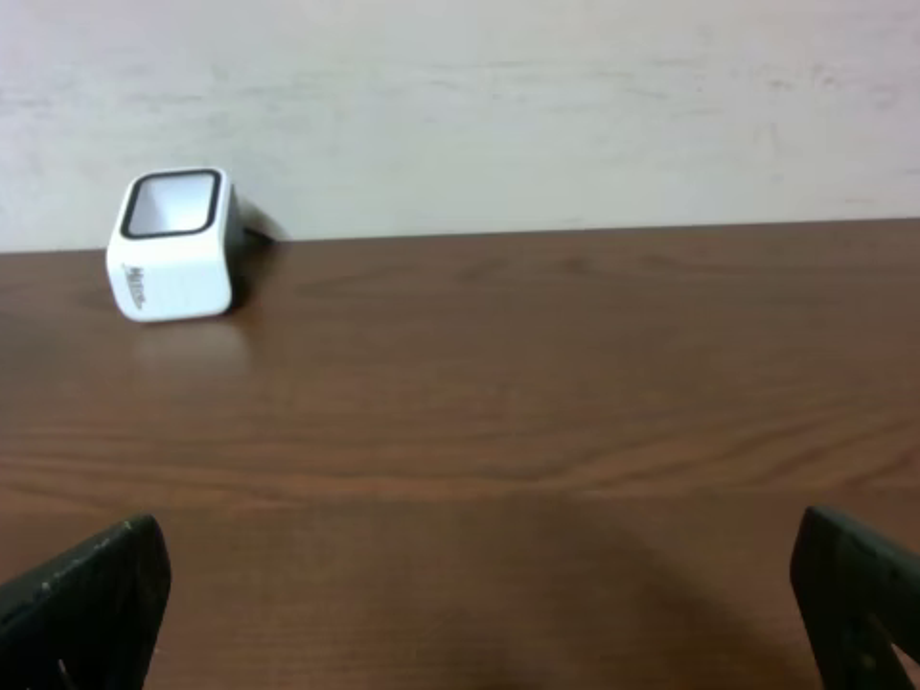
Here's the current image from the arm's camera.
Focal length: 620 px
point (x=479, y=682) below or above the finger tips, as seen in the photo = below
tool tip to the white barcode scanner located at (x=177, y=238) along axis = 38.6 centimetres
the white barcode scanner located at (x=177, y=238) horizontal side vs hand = left
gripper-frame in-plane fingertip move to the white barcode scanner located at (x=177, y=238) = 22.6 centimetres left / 5.2 centimetres down
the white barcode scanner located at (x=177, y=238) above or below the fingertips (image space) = above
